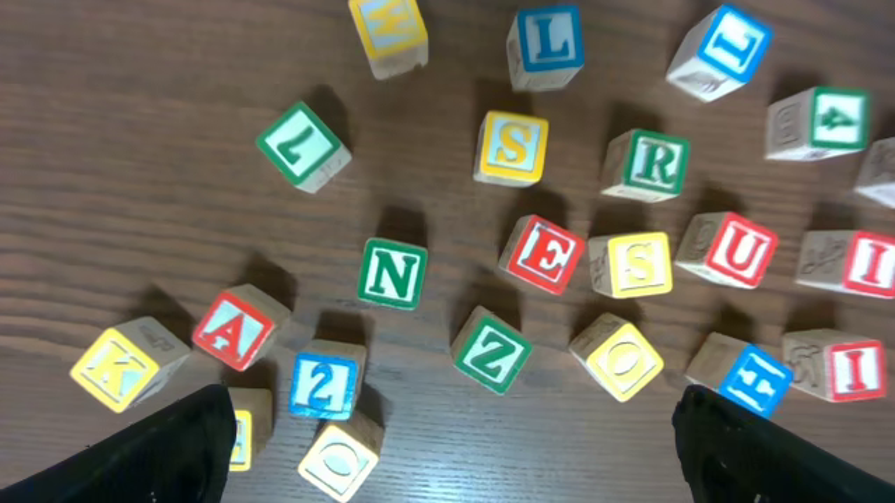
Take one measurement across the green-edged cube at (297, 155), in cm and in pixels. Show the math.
Actual span ≈ 2.9 cm
Edges: (281, 170), (328, 128)
Apparent span = √((328 − 281)² + (170 − 128)²) = 63 px
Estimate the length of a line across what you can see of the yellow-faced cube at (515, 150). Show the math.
Actual span ≈ 3.1 cm
Edges: (479, 145), (544, 154)
Apparent span = √((544 − 479)² + (154 − 145)²) = 66 px
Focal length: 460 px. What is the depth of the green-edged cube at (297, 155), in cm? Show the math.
Distance from the camera = focal length × actual span / apparent span = 460 × 2.9 / 63 = 21.2 cm
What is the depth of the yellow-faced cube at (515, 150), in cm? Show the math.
Distance from the camera = focal length × actual span / apparent span = 460 × 3.1 / 66 = 21.6 cm
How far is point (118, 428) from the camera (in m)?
0.241
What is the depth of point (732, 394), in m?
0.226
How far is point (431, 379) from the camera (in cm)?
24.8
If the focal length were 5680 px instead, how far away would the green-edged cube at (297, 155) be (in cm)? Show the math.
Distance from the camera = focal length × actual span / apparent span = 5680 × 2.9 / 63 = 261.5 cm
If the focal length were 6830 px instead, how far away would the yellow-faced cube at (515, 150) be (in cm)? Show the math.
Distance from the camera = focal length × actual span / apparent span = 6830 × 3.1 / 66 = 320.8 cm
